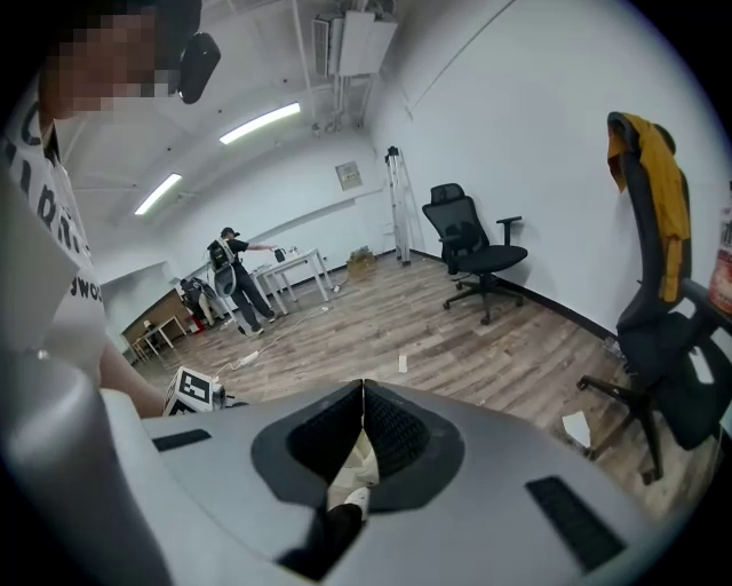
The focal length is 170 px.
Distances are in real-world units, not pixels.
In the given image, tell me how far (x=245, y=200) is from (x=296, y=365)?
3.669 meters

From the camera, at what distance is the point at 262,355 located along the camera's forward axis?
5.708 feet

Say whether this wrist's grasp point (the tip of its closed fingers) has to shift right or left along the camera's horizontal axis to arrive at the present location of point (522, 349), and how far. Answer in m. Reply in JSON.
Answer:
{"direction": "right", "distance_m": 0.980}

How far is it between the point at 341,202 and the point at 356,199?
1.080 ft

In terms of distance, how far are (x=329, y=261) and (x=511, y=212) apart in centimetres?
343.6

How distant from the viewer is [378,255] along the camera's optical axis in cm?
402.0

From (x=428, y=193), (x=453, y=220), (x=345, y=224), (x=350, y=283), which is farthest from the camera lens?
(x=345, y=224)

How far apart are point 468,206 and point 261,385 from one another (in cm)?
252.8

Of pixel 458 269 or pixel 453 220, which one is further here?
pixel 453 220

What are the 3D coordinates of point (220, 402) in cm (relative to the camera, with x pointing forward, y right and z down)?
(21.4, -24.3, 17.9)

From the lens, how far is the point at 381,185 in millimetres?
3438

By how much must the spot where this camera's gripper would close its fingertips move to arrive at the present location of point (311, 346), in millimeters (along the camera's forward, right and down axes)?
(1523, -510, 435)

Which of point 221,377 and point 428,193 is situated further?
point 428,193

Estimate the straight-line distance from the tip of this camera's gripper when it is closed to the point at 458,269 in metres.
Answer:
1.339

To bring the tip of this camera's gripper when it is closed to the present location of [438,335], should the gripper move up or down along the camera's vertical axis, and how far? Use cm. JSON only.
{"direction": "down", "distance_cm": 24.2}

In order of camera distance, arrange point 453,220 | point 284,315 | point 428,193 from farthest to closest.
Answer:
point 284,315, point 428,193, point 453,220

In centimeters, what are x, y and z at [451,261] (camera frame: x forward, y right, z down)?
(122.7, 66.5, -26.9)

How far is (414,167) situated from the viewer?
210.6 cm

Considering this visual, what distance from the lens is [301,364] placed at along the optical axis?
1.427 metres

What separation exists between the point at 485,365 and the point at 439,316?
61.0 cm

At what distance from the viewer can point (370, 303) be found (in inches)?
80.99

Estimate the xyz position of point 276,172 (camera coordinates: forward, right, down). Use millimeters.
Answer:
(2933, -1841, -2607)

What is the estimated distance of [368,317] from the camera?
1.783 m

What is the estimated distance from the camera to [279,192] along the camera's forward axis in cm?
311.1

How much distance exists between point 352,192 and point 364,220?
65.1 centimetres

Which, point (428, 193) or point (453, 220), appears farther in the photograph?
point (428, 193)

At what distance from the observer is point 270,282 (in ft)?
7.979
